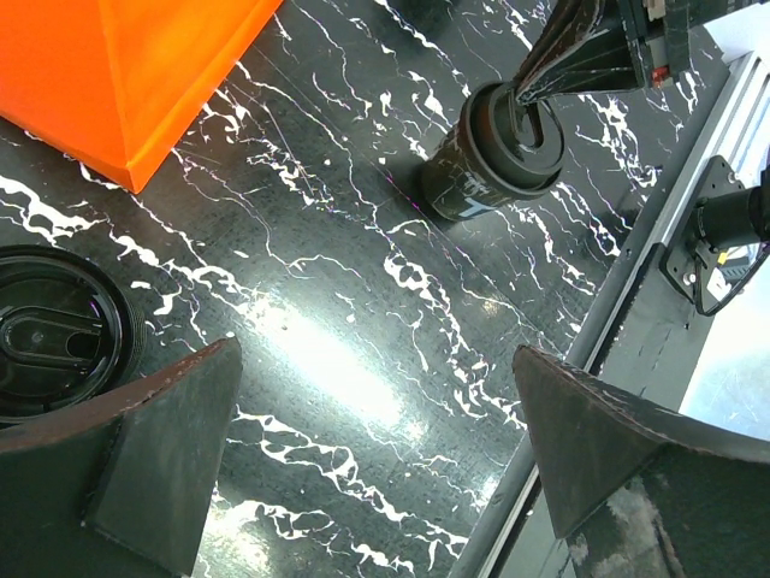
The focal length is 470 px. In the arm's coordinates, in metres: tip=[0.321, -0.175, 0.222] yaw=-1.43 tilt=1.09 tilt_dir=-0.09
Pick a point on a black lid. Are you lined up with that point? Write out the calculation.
Black lid: pixel (65, 331)
Where the gripper would land, going straight down: (265, 364)
Offset right in the picture ≈ -0.118 m
Offset up in the picture ≈ 0.015 m
Picture right, in the arm's axes = (cos(yaw), sin(yaw)) = (cos(-1.43), sin(-1.43)) = (0.140, -0.990)
Picture up, in the arm's axes = (-sin(yaw), cos(yaw)) = (0.990, 0.140)
Move = offset right · picture right + offset up · picture up = -0.118 · (0.140, -0.990) + 0.015 · (0.990, 0.140) = (-0.002, 0.119) m
New position = tip + move = (0.321, -0.175) + (-0.002, 0.119) = (0.319, -0.056) m
Length of the move = √((-0.002)² + 0.119²) = 0.119 m
Lined up (within 0.02 m)? 0.119 ≥ 0.02, so no
